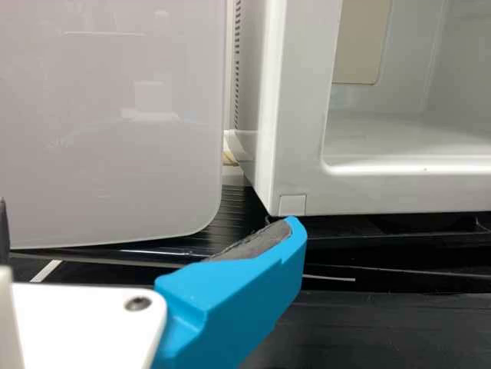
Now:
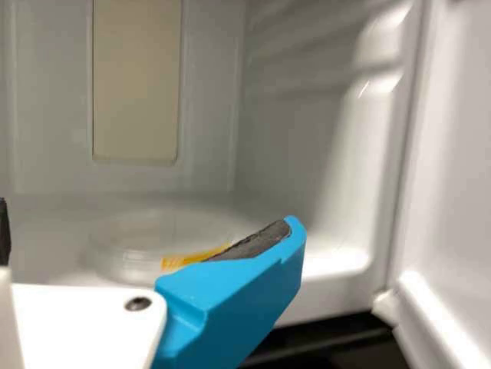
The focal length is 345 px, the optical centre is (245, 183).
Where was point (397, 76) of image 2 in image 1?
out of view
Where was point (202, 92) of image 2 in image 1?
[408, 19]
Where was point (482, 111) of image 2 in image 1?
out of view
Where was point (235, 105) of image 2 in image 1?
[436, 31]
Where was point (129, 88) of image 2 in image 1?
[346, 18]
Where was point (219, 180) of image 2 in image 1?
[411, 103]
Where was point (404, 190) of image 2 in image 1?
out of view
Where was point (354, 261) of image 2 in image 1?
out of view
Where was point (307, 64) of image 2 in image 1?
out of view
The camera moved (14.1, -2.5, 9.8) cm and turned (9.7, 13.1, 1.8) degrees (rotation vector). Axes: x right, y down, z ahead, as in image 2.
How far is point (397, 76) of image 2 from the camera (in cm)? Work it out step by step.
Same point in image 1: out of view, so can't triangulate
Estimated depth: about 23.3 cm
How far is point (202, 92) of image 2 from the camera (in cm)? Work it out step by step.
Same point in image 1: (408, 19)
Lens distortion: small
Corrected for the turn = (408, 19) rotated by (-9.7, -13.1, -1.8) degrees = (309, 92)
Shift in x = 309 - 202 = 107 px
Pixels from centre = 309 - 245 = 64 px
Depth = (focal length * move right - pixels from centre * move ahead) / shift = (345 * 14.1 - 64 * 9.8) / 107 = (4864.5 - 627.2) / 107 = 4237.3 / 107 = 39.6 cm
